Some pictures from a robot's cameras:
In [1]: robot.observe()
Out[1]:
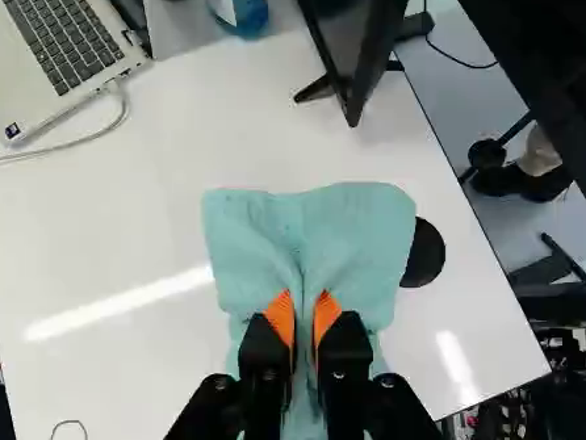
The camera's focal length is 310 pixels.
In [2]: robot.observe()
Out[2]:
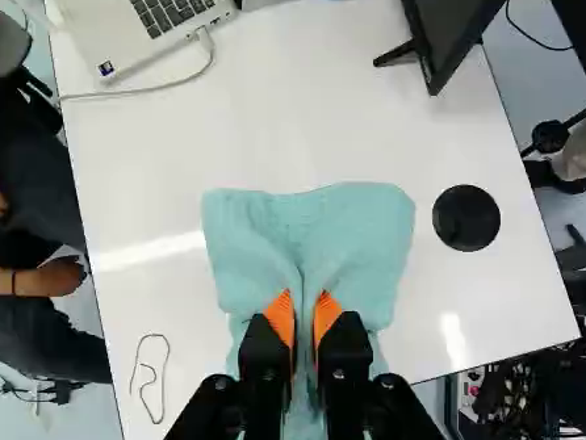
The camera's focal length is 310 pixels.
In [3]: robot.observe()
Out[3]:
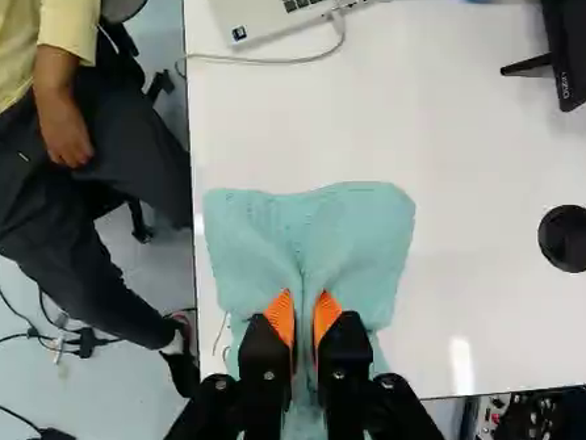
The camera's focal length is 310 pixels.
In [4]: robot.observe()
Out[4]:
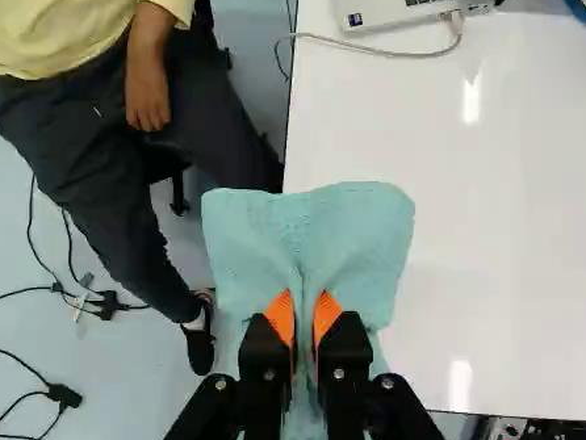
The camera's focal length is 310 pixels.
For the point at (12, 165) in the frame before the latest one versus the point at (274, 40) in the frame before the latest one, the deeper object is the point at (12, 165) in the frame before the latest one.
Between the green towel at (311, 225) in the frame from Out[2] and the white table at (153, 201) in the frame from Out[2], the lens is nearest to the green towel.
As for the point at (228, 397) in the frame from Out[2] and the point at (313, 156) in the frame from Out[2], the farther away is the point at (313, 156) in the frame from Out[2].
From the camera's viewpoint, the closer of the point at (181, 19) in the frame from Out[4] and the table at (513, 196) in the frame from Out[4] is the table at (513, 196) in the frame from Out[4].
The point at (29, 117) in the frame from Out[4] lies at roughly 626 millimetres from the camera.
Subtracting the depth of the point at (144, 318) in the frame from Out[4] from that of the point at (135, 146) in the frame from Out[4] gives -478 millimetres.
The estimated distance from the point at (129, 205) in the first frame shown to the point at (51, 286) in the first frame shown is 133 millimetres.
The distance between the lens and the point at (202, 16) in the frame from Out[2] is 465 millimetres.
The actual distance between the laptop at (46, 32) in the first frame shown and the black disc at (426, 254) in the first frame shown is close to 594 millimetres.
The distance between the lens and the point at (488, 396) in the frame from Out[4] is 359 millimetres.
